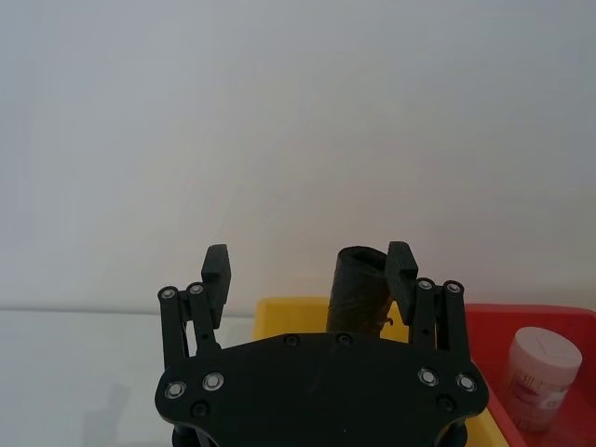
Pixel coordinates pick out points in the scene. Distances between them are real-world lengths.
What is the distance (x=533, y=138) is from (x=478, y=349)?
248mm

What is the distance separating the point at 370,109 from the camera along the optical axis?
401 millimetres

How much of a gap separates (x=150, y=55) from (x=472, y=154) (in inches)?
14.52

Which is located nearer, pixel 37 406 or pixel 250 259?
pixel 37 406

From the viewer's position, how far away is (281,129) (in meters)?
0.41

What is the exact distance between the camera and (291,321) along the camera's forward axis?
426 millimetres

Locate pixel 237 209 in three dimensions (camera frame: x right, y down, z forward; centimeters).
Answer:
(-7.4, -1.8, 45.4)

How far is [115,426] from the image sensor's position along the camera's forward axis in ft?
1.13

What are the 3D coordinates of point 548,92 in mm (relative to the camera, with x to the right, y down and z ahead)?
(269, -141, 387)

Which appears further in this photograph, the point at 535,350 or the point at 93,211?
the point at 93,211

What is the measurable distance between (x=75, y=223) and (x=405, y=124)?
42.2 cm

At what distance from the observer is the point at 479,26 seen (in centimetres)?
36.6

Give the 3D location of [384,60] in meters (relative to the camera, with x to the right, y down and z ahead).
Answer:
(0.090, -0.170, 0.375)

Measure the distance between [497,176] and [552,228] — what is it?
107mm

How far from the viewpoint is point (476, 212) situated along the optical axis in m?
0.43

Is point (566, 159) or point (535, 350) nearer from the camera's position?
point (535, 350)

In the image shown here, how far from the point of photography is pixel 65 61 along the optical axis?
0.39m

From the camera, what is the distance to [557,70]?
1.242ft

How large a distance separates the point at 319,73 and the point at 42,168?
1.135 feet

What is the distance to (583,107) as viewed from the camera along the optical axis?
395 millimetres

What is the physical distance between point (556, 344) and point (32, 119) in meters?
0.60
